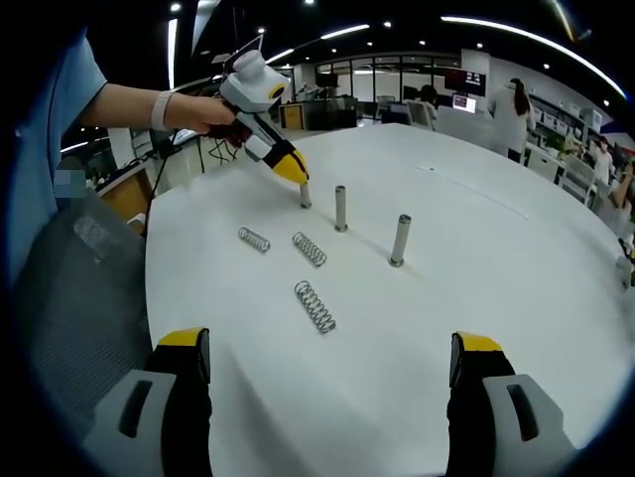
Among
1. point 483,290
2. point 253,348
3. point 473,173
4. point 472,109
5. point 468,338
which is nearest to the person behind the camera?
point 468,338

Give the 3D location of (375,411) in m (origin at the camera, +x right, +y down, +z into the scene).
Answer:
(0.035, 0.118, 0.110)

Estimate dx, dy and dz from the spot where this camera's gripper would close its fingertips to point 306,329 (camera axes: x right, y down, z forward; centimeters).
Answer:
(-2.1, 1.1, 4.2)

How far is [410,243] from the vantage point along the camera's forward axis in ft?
0.79

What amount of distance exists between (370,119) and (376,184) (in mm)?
5401

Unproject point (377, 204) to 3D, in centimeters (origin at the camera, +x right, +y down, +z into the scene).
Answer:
(8.0, -6.0, 31.5)

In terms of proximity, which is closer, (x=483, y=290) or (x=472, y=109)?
(x=483, y=290)

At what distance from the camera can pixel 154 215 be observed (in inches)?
14.51

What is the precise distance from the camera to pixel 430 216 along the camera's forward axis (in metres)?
0.28

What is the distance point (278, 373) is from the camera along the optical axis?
0.453ft

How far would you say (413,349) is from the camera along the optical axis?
145 millimetres

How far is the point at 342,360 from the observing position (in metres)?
0.14

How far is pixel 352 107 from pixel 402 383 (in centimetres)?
574.0

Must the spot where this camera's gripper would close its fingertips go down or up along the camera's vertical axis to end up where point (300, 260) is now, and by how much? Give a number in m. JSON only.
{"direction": "up", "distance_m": 0.042}

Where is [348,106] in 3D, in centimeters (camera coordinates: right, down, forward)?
(58.4, -348.9, 456.5)

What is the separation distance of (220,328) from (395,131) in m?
0.93

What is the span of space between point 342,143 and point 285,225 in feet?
1.49

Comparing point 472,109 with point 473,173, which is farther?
point 472,109

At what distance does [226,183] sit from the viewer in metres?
0.44

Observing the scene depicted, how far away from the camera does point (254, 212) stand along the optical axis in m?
0.32

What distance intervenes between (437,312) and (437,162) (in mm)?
459

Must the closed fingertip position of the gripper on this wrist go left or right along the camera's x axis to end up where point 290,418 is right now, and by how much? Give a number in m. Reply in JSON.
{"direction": "left", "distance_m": 0.029}

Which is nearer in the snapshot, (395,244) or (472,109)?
(395,244)

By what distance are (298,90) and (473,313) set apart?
652.7 centimetres

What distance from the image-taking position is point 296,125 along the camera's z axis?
4.47 meters

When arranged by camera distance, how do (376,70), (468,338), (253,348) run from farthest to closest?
(376,70) → (253,348) → (468,338)

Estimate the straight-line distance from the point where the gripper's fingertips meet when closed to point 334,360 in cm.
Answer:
3.5
